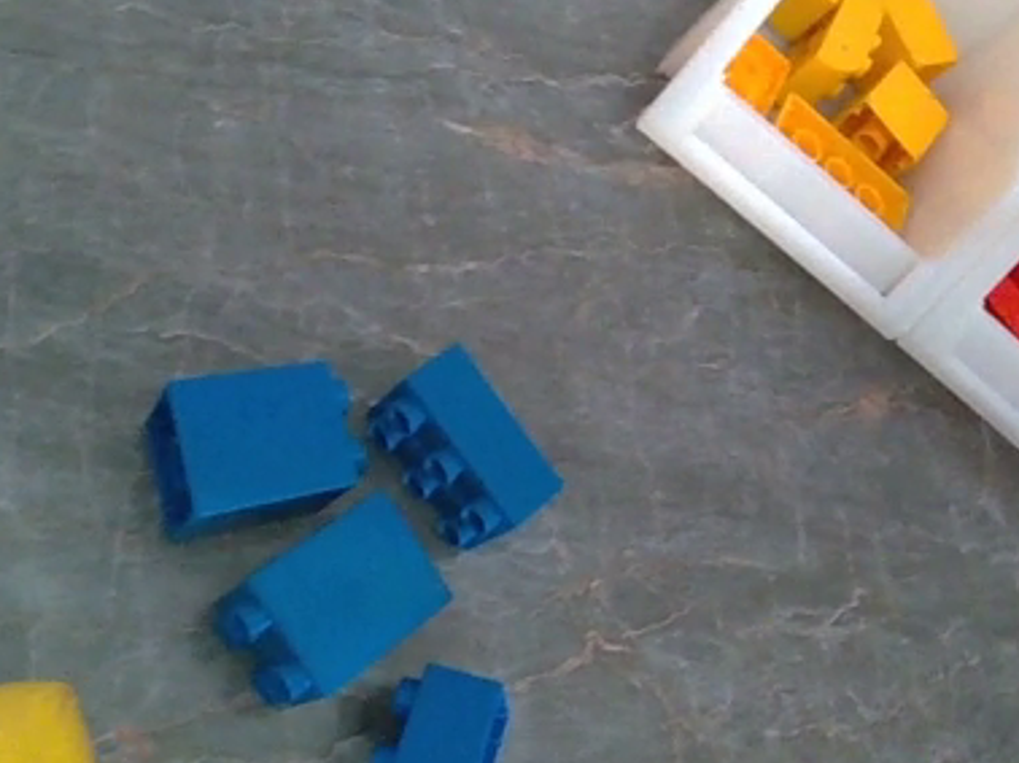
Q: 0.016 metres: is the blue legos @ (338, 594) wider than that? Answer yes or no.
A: Yes
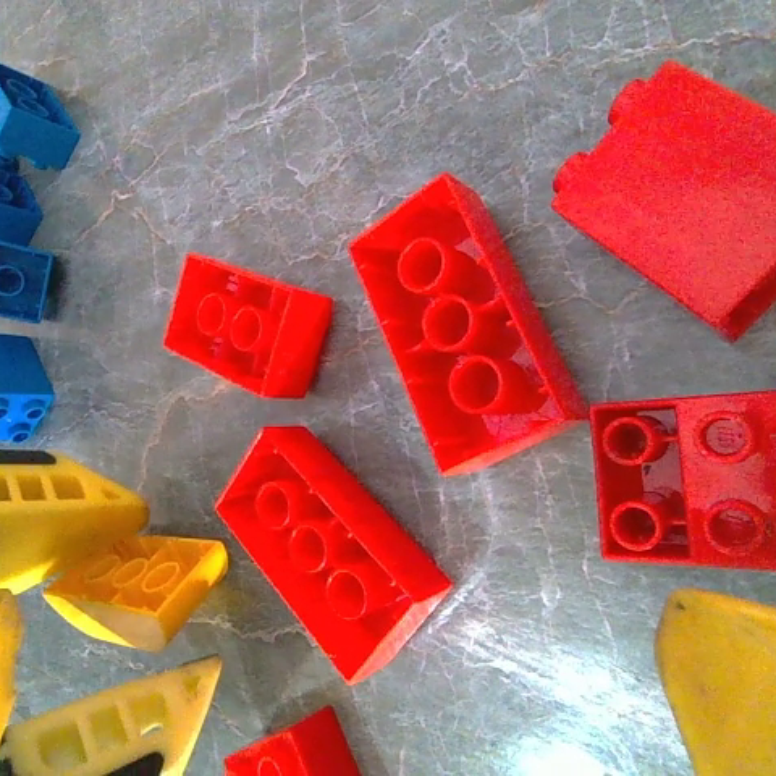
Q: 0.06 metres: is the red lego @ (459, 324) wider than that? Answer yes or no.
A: No
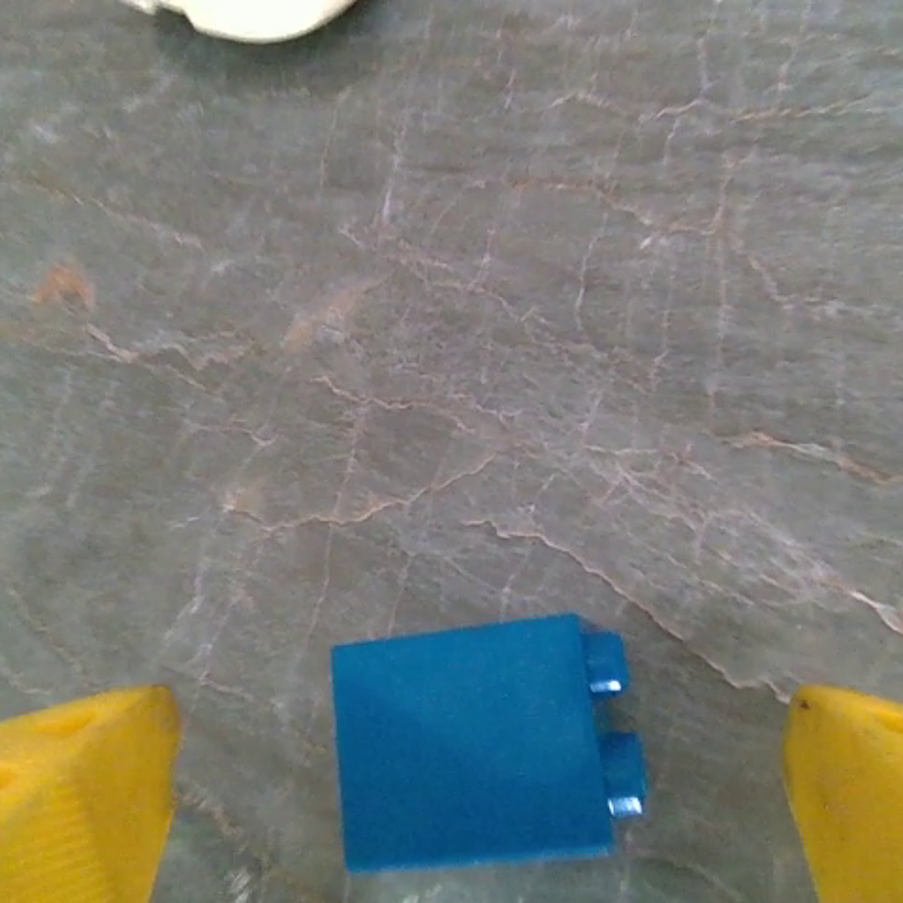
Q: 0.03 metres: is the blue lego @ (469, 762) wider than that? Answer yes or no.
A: Yes
